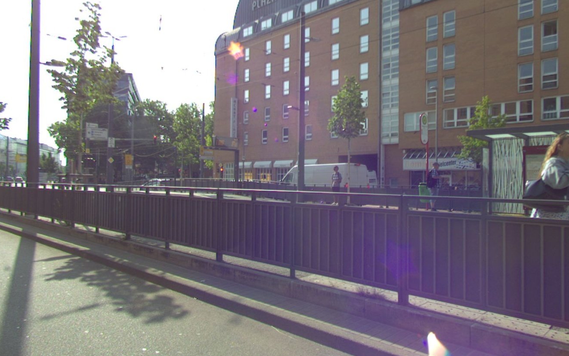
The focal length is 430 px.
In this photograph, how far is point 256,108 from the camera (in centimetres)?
5573

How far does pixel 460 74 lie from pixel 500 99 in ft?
13.6

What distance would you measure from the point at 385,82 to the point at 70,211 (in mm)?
36158

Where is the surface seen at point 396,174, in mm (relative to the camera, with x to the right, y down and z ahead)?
(10815, -309, 41136)

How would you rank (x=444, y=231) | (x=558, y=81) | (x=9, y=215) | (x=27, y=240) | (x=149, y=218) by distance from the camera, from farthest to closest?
(x=558, y=81) → (x=9, y=215) → (x=444, y=231) → (x=27, y=240) → (x=149, y=218)

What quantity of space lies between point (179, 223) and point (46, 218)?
6.48 meters

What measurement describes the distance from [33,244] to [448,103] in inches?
1350

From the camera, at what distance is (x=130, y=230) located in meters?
7.86

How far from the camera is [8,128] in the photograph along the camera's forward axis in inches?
828

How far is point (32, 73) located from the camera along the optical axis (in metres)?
13.4

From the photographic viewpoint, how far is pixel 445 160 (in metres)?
36.2

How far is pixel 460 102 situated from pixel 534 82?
18.7 feet

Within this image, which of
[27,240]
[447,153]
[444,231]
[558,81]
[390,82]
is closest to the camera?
[27,240]

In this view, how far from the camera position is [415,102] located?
39.0 m

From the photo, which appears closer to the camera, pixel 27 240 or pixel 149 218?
pixel 149 218

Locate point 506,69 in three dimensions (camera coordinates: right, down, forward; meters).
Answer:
(17.45, -8.24, 33.14)

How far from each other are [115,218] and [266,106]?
154 feet

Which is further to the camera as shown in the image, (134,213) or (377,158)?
(377,158)

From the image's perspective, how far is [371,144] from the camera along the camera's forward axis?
42429 mm

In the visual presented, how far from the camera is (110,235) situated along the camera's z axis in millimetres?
8632

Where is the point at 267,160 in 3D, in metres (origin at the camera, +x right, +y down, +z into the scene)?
(-2.07, -2.08, 54.01)

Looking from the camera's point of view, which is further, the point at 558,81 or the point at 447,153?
the point at 447,153

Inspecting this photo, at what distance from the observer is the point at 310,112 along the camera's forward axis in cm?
4870
